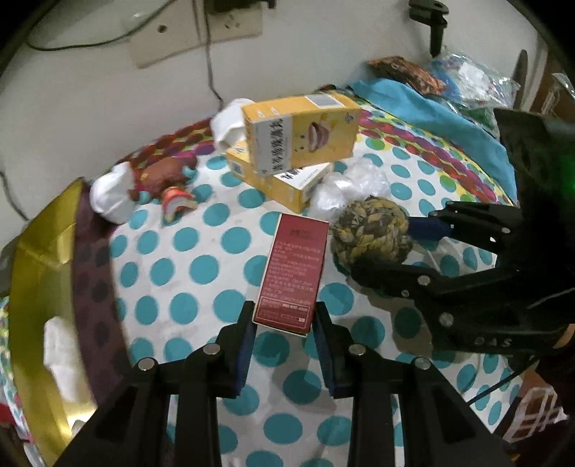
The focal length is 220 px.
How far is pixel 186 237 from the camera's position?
6.80 inches

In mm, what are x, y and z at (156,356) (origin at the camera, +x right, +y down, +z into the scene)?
(-93, 79, 127)

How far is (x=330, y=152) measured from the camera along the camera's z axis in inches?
6.32

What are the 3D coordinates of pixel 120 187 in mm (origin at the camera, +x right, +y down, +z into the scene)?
(-155, -57, 161)

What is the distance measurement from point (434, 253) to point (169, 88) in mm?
359

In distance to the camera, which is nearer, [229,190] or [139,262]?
[139,262]

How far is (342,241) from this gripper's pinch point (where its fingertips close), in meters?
0.053

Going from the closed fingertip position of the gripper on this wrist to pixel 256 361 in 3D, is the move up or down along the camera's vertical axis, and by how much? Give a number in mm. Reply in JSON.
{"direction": "down", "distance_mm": 39}

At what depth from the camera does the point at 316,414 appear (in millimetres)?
110

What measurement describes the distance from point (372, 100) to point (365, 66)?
4.14 inches

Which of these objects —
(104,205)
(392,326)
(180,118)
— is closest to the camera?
(392,326)

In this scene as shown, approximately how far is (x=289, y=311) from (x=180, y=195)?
0.132m

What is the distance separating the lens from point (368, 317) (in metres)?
0.140

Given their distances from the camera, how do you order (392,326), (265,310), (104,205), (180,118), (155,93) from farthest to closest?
(180,118) → (155,93) → (104,205) → (392,326) → (265,310)

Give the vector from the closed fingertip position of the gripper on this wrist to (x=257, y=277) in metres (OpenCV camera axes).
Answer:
(-0.019, -0.014, 0.026)

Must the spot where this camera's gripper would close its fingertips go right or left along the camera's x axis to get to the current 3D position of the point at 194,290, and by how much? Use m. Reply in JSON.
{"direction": "left", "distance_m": 0.066}

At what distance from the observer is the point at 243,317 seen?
0.103 metres

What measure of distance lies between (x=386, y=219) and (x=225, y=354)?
0.112 m

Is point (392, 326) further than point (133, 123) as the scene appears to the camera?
No

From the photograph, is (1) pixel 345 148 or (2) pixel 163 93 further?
(2) pixel 163 93

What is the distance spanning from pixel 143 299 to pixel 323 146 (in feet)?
0.606

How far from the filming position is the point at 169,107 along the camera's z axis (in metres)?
0.228

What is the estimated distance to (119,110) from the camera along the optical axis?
18.6 centimetres

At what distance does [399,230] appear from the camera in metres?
0.121

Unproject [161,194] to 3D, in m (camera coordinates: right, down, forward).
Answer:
(-0.107, -0.047, 0.168)

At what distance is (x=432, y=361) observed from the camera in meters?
0.119

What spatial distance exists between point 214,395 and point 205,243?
12.7 cm
